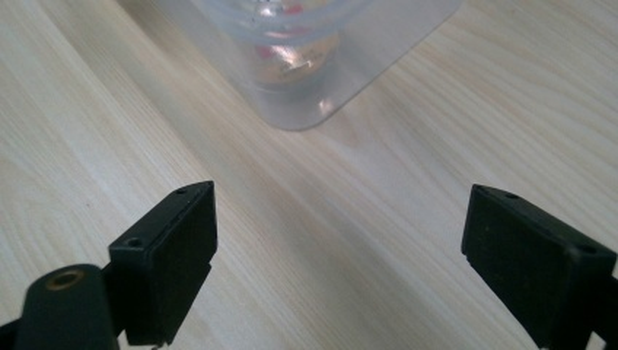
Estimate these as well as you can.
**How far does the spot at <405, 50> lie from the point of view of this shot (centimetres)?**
Looks like 21.3 cm.

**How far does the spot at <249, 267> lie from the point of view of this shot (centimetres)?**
Looks like 17.9 cm.

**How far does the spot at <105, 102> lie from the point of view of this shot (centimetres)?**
Looks like 20.6 cm.

